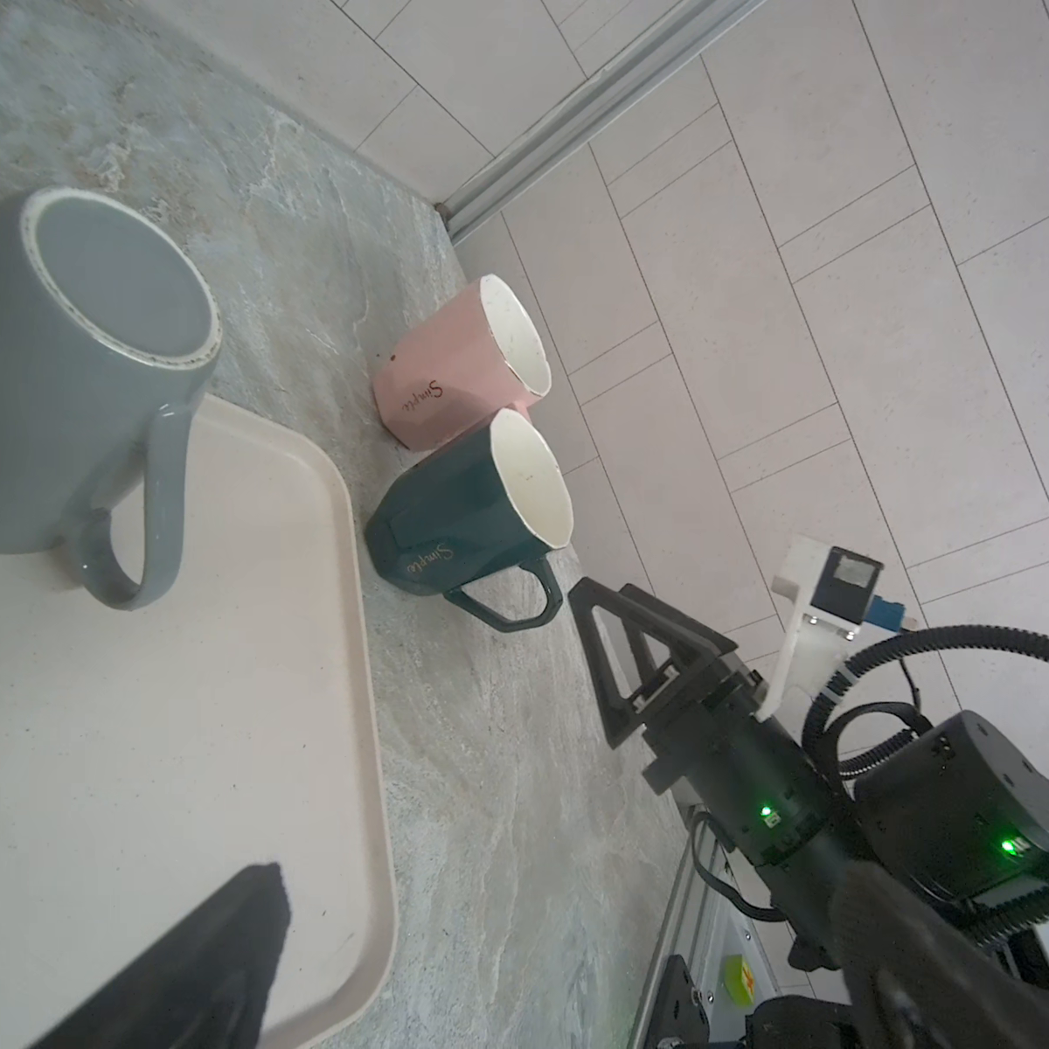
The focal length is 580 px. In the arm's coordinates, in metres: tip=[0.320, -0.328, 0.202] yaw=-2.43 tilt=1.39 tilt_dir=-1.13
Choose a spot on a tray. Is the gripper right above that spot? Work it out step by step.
Tray: pixel (25, 762)
Going straight down, the gripper lands at: (15, 1028)
Offset right in the picture ≈ -0.034 m
Offset up in the picture ≈ 0.063 m
Picture right, in the arm's axes = (cos(yaw), sin(yaw)) = (cos(-2.43), sin(-2.43)) = (-0.757, -0.653)
Picture up, in the arm's axes = (-sin(yaw), cos(yaw)) = (0.653, -0.757)
Move = offset right × picture right + offset up × picture up = -0.034 × (-0.757, -0.653) + 0.063 × (0.653, -0.757) = (0.067, -0.025) m
New position = tip + move = (0.320, -0.328) + (0.067, -0.025) = (0.387, -0.353) m
Distance to move = √(0.067² + (-0.025)²) = 0.072 m
Lined up (within 0.02 m)? 0.072 ≥ 0.02, so no
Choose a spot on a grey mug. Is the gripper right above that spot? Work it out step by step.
Grey mug: pixel (14, 377)
Going straight down, the gripper lands at: (15, 1028)
Offset right in the picture ≈ -0.101 m
Offset up in the picture ≈ 0.112 m
Picture right, in the arm's axes = (cos(yaw), sin(yaw)) = (cos(-2.43), sin(-2.43)) = (-0.757, -0.653)
Picture up, in the arm's axes = (-sin(yaw), cos(yaw)) = (0.653, -0.757)
Move = offset right × picture right + offset up × picture up = -0.101 × (-0.757, -0.653) + 0.112 × (0.653, -0.757) = (0.150, -0.019) m
New position = tip + move = (0.320, -0.328) + (0.150, -0.019) = (0.470, -0.347) m
Distance to move = √(0.150² + (-0.019)²) = 0.151 m
Lined up (within 0.02 m)? 0.151 ≥ 0.02, so no
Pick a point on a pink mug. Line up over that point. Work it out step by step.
Pink mug: pixel (462, 369)
Going straight down, the gripper lands at: (15, 1028)
Offset right in the picture ≈ 0.038 m
Offset up in the picture ≈ 0.321 m
Picture right, in the arm's axes = (cos(yaw), sin(yaw)) = (cos(-2.43), sin(-2.43)) = (-0.757, -0.653)
Picture up, in the arm's axes = (-sin(yaw), cos(yaw)) = (0.653, -0.757)
Move = offset right × picture right + offset up × picture up = 0.038 × (-0.757, -0.653) + 0.321 × (0.653, -0.757) = (0.181, -0.268) m
New position = tip + move = (0.320, -0.328) + (0.181, -0.268) = (0.501, -0.596) m
Distance to move = √(0.181² + (-0.268)²) = 0.323 m
Lined up already (within 0.02 m)? 0.323 ≥ 0.02, so no
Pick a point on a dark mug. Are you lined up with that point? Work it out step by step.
Dark mug: pixel (475, 515)
Going straight down, the gripper lands at: (15, 1028)
Offset right in the picture ≈ 0.066 m
Offset up in the picture ≈ 0.213 m
Picture right, in the arm's axes = (cos(yaw), sin(yaw)) = (cos(-2.43), sin(-2.43)) = (-0.757, -0.653)
Picture up, in the arm's axes = (-sin(yaw), cos(yaw)) = (0.653, -0.757)
Move = offset right × picture right + offset up × picture up = 0.066 × (-0.757, -0.653) + 0.213 × (0.653, -0.757) = (0.089, -0.204) m
New position = tip + move = (0.320, -0.328) + (0.089, -0.204) = (0.409, -0.532) m
Distance to move = √(0.089² + (-0.204)²) = 0.223 m
Lined up (within 0.02 m)? 0.223 ≥ 0.02, so no
